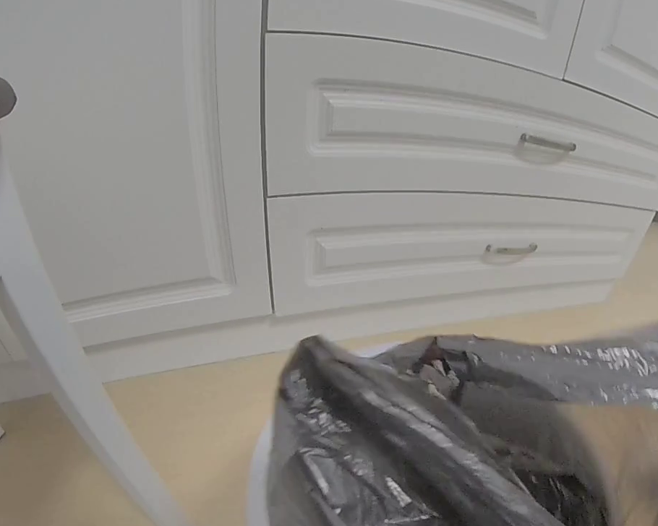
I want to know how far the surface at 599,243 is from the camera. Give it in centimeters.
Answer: 65.9 cm
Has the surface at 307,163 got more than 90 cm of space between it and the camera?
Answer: no
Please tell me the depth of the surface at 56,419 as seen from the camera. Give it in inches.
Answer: 18.8 in
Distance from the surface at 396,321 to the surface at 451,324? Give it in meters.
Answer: 0.122 m
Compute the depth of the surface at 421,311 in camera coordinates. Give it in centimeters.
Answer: 64.4 cm
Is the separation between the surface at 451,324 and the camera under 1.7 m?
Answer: yes
